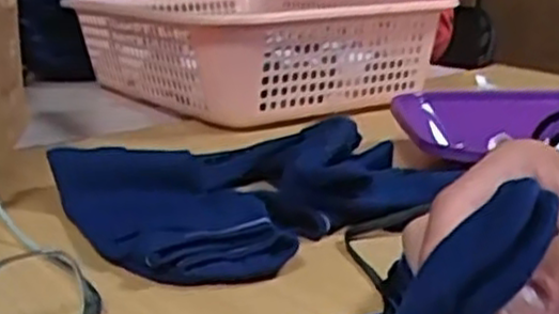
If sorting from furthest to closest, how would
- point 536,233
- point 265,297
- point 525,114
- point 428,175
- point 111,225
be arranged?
point 525,114, point 428,175, point 111,225, point 265,297, point 536,233

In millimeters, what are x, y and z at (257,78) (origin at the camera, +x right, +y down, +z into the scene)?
(-20, -69, 693)

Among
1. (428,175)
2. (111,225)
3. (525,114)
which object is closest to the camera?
(111,225)

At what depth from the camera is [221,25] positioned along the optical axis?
62.0 centimetres

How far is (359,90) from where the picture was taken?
727 mm

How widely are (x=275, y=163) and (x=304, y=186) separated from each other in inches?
3.76

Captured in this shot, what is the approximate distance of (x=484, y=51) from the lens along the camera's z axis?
5.589 feet

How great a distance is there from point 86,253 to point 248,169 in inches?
5.49

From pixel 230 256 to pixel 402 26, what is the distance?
40.4 cm

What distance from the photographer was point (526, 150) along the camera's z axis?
11.94 inches

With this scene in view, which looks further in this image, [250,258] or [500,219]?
[250,258]

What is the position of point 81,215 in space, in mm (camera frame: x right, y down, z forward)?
(-115, 34, 465)

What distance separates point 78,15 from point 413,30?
1.119 feet

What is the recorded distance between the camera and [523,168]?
29.6 cm

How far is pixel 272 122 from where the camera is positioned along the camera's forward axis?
690mm

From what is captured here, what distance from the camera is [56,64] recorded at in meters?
0.90

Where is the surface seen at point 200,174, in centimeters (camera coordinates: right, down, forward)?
(-5.1, 1.1, 51.8)

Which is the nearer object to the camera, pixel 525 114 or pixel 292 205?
pixel 292 205

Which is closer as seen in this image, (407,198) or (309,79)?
(407,198)

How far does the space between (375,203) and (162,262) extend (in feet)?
0.45

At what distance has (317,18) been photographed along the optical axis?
0.65 m

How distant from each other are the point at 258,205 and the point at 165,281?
2.60 inches

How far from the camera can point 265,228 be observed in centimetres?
41.0
